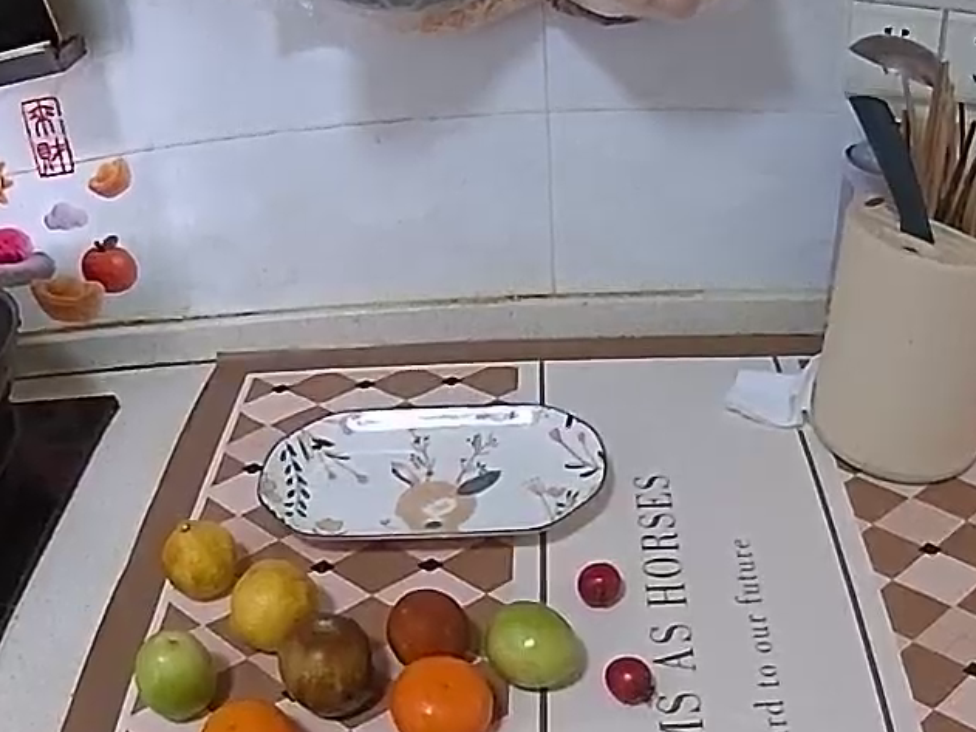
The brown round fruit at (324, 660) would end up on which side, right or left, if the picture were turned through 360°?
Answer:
Left
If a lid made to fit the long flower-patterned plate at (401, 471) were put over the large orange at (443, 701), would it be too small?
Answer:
No
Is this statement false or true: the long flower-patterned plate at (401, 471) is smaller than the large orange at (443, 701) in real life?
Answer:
False
